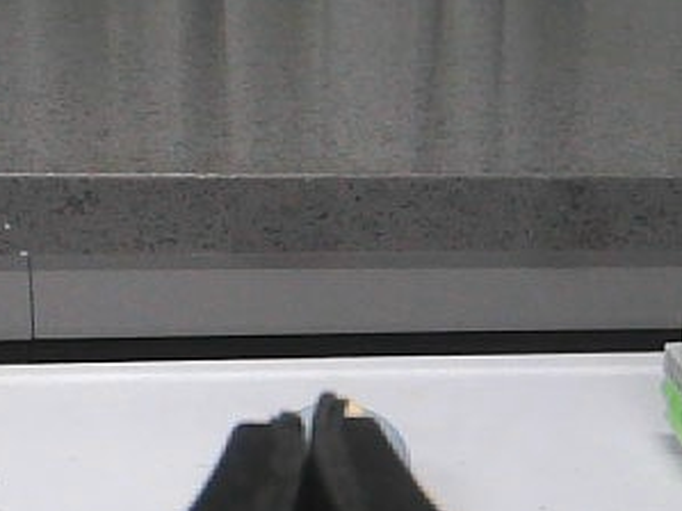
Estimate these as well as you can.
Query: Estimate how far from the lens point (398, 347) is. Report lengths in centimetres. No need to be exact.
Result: 57 cm
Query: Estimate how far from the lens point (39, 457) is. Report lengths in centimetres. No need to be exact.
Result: 46 cm
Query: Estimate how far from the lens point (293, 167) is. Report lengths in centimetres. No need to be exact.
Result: 51 cm
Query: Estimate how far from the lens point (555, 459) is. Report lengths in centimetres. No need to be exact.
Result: 48 cm
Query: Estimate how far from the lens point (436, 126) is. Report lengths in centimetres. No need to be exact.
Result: 59 cm
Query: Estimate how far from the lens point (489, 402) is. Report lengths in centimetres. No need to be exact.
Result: 52 cm
